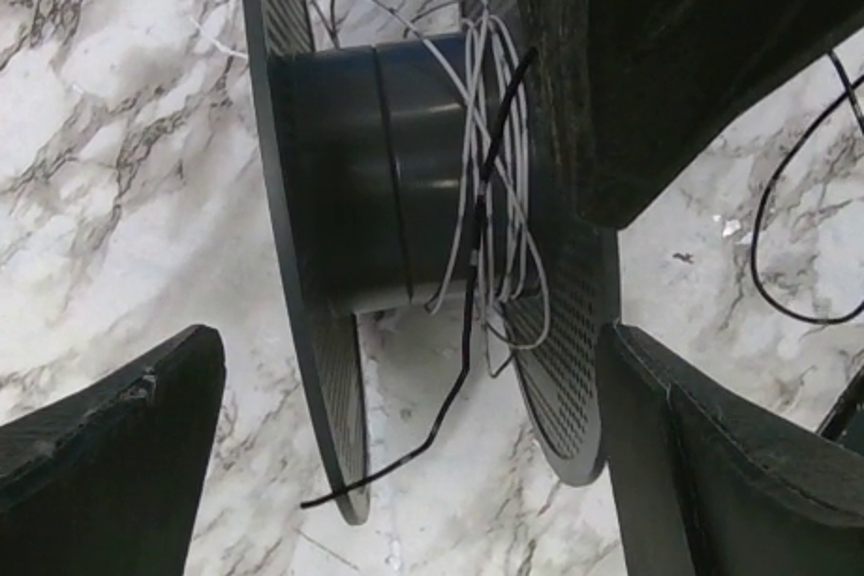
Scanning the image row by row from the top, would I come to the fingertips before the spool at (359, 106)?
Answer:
no
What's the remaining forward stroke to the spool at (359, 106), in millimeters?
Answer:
approx. 86 mm
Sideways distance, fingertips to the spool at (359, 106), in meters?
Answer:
left 0.017 m
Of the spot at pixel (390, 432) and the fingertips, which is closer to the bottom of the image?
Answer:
the spot at pixel (390, 432)
